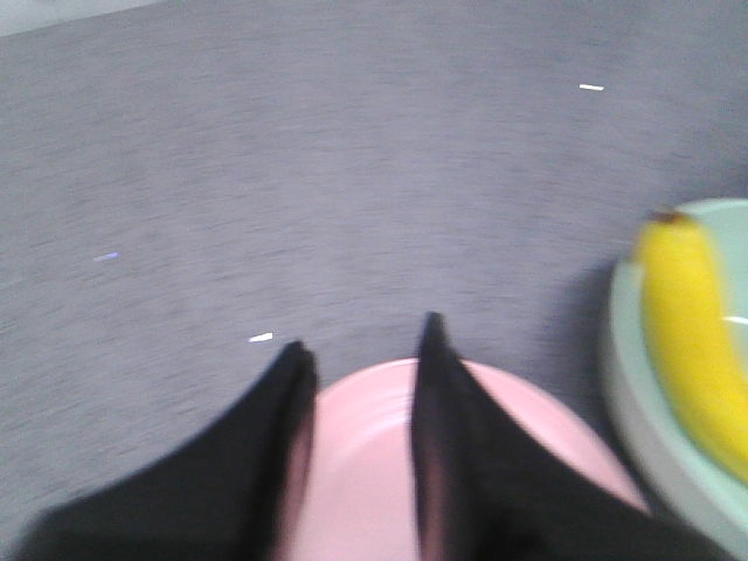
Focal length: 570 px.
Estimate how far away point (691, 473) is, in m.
0.26
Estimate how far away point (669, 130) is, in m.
0.49
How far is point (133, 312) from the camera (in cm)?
35.9
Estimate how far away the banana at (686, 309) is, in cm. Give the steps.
True size ≈ 12.4 cm
Edges: (665, 214), (720, 463)
Size in pixels = √((720 - 665)² + (463 - 214)²) = 255 px
Distance from the camera = focal length · true size / size in pixels = 570 · 12.4 / 255 = 27.7 cm
